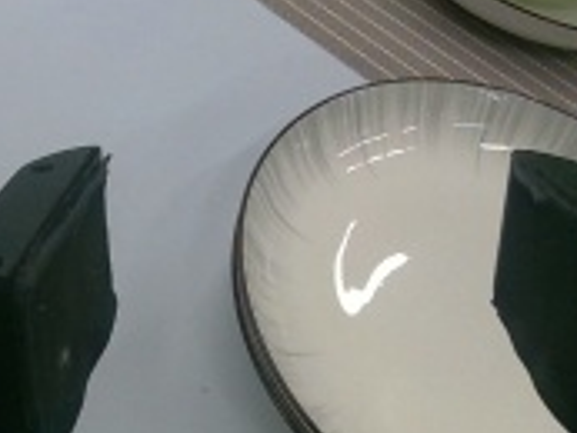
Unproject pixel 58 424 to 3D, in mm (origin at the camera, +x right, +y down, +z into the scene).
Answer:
(-27, 24, 84)

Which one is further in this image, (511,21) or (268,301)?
(511,21)

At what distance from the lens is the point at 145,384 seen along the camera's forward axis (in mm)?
231

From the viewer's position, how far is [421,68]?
35.9 centimetres

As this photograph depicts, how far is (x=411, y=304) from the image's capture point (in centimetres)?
25.8

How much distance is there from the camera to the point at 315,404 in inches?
8.63

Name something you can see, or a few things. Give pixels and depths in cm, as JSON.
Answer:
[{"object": "white plate", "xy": [395, 371], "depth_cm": 24.0}]

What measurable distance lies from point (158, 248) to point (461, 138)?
0.130 m

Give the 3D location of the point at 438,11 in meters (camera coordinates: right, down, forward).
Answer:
(0.080, -0.110, 0.390)

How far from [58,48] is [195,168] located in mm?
90

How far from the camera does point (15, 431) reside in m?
0.078

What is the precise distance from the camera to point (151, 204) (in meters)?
0.275

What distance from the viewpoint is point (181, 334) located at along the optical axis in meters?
0.244

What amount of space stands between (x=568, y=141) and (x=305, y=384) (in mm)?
153

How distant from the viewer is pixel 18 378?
0.076 m

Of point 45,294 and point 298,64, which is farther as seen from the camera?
point 298,64

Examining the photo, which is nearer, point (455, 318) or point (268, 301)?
point (268, 301)

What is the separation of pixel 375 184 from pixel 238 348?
0.084 m
